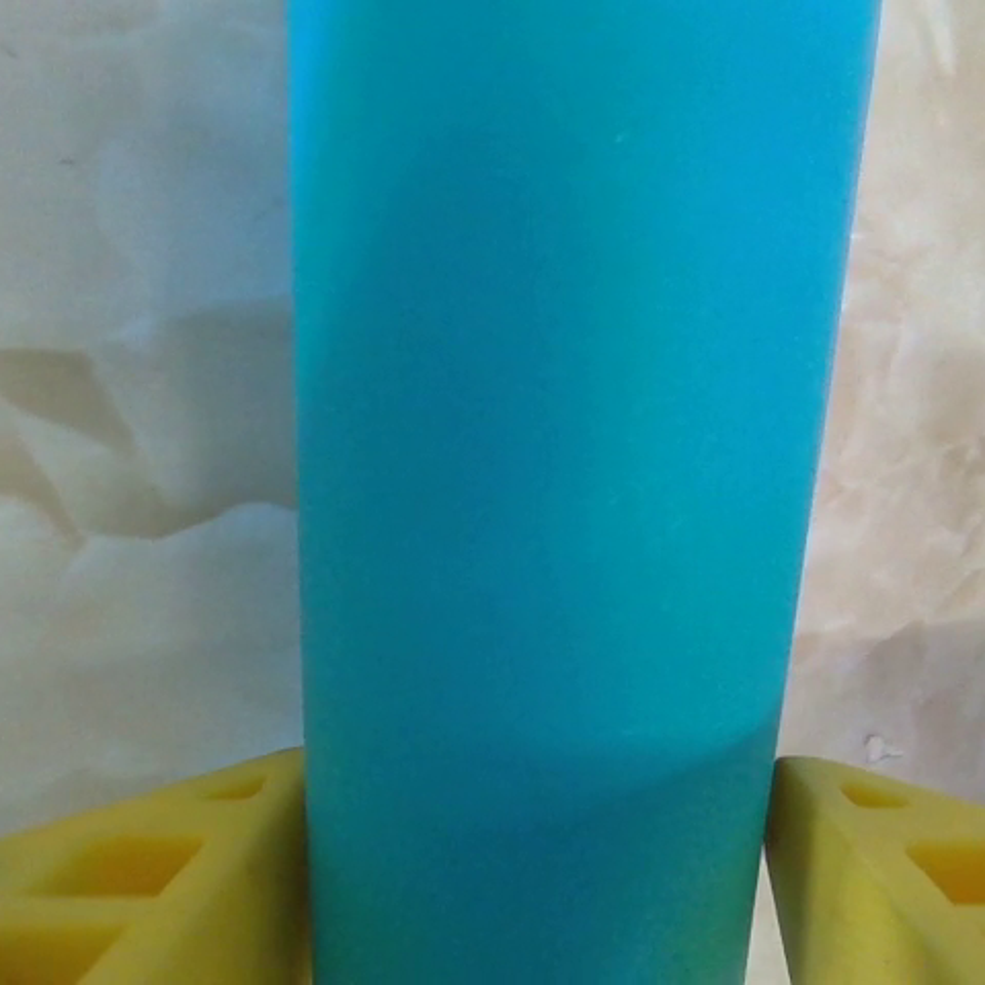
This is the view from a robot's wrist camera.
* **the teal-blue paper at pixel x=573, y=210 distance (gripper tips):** 7 centimetres.
